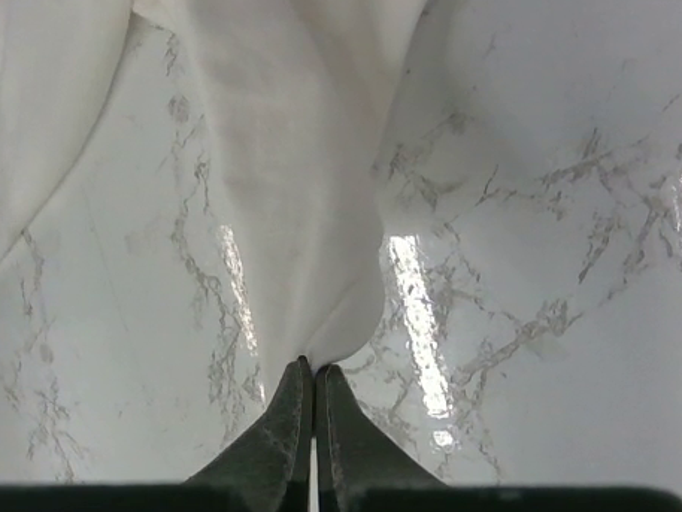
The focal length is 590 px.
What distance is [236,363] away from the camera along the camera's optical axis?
0.296 meters

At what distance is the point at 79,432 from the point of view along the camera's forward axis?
366mm

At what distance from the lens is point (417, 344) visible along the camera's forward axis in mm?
249

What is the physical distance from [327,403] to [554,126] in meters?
0.146

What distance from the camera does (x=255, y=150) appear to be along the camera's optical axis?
0.208 m

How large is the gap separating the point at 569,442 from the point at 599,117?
124 mm

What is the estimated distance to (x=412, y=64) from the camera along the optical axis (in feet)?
0.746

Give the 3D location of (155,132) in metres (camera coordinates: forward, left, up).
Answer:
(0.288, 0.091, 0.061)

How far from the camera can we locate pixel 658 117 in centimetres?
19.5

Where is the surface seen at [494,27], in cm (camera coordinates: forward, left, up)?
(21.2, -5.4, 8.0)

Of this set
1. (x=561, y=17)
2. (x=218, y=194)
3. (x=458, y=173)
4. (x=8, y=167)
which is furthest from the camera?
(x=8, y=167)

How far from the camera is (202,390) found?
31.0 cm

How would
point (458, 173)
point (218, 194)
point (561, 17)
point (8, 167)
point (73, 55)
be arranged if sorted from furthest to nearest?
1. point (8, 167)
2. point (73, 55)
3. point (218, 194)
4. point (458, 173)
5. point (561, 17)

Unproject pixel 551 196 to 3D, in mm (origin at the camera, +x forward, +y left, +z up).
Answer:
(214, -76, 21)

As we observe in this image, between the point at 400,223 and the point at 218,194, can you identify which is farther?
the point at 218,194

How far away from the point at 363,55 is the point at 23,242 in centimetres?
25.1

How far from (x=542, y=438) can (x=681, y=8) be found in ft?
0.521

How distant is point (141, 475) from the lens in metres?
0.349

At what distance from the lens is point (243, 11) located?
212 mm

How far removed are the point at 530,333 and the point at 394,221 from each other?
0.070 meters

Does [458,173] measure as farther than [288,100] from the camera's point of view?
Yes

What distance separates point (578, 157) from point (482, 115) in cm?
3.7

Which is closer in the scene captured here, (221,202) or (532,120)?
(532,120)
